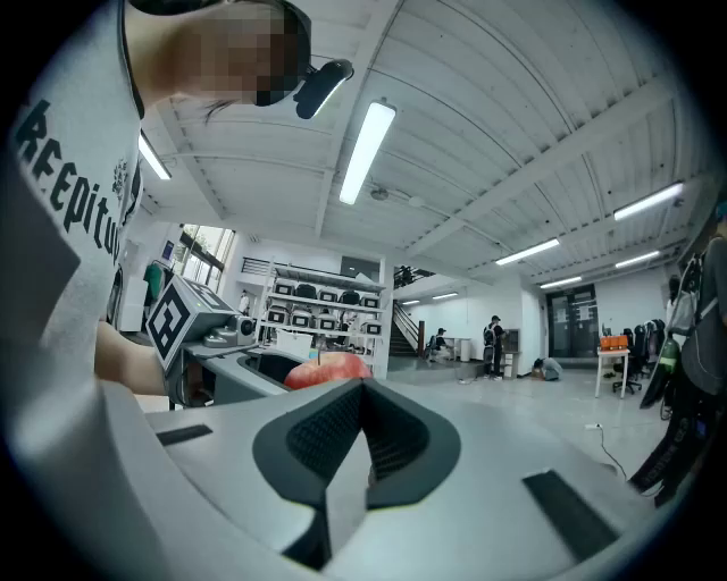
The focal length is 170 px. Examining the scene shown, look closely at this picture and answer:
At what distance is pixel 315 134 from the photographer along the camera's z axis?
1328mm

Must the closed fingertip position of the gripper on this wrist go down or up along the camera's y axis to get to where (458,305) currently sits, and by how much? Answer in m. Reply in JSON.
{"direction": "down", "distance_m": 0.536}

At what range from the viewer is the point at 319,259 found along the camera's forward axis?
7848mm

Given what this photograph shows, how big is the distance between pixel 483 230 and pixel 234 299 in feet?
30.65

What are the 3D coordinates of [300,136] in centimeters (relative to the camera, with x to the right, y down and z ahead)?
(-64.5, -154.7, 134.6)

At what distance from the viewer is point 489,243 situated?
2798mm

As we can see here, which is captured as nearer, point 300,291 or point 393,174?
point 393,174

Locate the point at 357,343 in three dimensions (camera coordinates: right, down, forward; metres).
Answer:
(-0.224, 2.015, 5.960)

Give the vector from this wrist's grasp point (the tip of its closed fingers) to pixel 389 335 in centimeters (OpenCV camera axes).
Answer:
(48.4, 84.2, 298.6)

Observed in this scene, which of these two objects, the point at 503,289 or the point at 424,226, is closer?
the point at 424,226

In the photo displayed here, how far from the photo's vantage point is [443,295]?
220.94 inches

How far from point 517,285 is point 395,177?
423.2cm

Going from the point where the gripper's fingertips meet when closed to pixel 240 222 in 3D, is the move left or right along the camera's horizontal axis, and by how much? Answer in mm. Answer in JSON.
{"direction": "left", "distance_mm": 2323}

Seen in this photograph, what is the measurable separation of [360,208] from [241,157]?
1.78 m

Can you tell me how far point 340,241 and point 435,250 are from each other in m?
2.00

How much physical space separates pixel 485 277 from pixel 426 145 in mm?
4229

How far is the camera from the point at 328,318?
8.286 ft

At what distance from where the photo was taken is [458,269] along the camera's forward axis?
4020 millimetres

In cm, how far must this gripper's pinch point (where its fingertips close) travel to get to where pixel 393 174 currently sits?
221.7

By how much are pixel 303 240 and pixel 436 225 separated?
7.875 feet

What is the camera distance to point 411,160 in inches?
61.34

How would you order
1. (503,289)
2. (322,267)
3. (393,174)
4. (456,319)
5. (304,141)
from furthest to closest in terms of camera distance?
1. (322,267)
2. (456,319)
3. (503,289)
4. (393,174)
5. (304,141)

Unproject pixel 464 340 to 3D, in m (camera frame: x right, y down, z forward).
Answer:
(2.972, 1.587, 4.493)

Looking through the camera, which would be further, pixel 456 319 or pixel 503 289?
pixel 456 319

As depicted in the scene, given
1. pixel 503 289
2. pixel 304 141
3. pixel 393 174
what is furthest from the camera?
pixel 503 289

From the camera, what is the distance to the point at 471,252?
3.25 meters

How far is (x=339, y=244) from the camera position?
10.541ft
